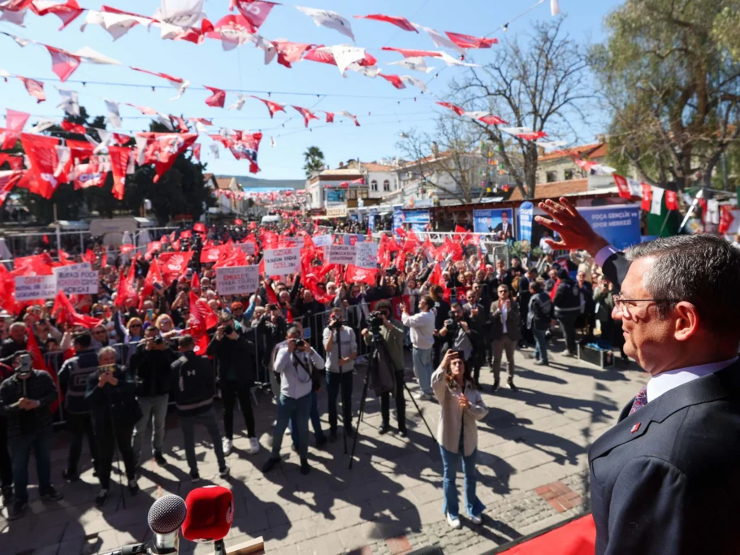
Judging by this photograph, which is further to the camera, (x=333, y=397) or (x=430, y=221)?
(x=430, y=221)

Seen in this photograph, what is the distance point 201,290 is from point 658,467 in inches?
420

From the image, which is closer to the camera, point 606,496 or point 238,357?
point 606,496

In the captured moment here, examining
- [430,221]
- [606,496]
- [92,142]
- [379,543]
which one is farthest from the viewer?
[430,221]

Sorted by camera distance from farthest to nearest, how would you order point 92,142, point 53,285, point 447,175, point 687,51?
point 447,175
point 687,51
point 92,142
point 53,285

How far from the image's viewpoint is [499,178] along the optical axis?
4674 cm

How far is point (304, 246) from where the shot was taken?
14.8 m

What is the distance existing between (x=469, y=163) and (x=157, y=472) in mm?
30150

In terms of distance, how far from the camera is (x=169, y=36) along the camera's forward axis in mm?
5458

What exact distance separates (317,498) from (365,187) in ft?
187

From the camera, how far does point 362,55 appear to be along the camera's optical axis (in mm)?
5660

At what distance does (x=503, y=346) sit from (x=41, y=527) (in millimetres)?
6618

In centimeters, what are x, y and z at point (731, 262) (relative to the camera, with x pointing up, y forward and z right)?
(4, 114, 87)

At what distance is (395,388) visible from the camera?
648 cm

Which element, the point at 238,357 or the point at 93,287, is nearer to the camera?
the point at 238,357

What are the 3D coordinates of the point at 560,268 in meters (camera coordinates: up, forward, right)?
(0.20, 10.38, 4.15)

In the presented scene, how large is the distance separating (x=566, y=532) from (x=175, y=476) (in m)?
5.08

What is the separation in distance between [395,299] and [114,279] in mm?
8951

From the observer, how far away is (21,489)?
200 inches

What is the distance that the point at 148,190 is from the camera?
42.5 m

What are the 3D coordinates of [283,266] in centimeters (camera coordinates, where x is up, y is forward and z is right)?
(23, 960, -176)

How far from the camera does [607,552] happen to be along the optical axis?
3.40 ft

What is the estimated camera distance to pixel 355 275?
10.3 m
